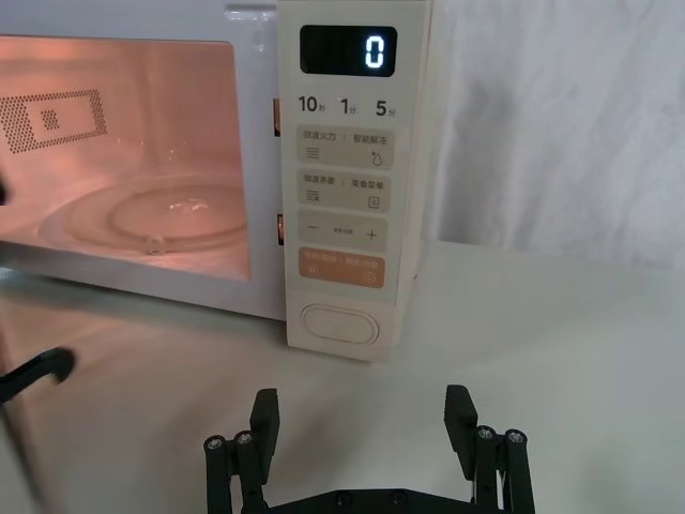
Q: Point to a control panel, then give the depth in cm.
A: (341,322), 30.1 cm
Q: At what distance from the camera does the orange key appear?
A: Approximately 28.1 cm.
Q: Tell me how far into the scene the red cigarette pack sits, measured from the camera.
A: This image doesn't seem to have a red cigarette pack in it.
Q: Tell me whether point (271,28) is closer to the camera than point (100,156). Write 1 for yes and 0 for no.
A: 1
